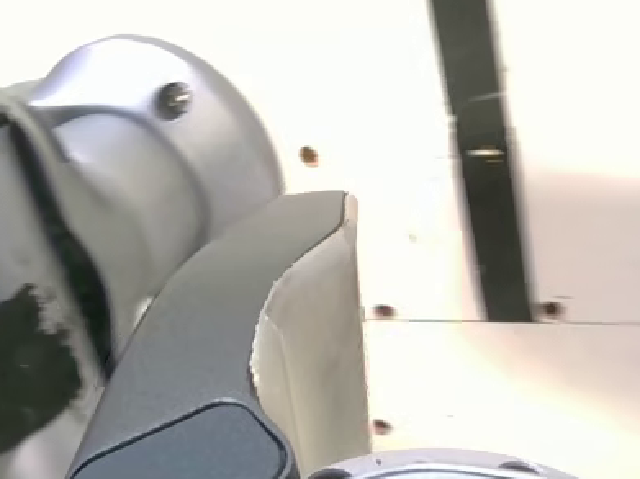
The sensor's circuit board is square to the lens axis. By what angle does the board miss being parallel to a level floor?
38 deg
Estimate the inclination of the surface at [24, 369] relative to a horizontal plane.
78 deg
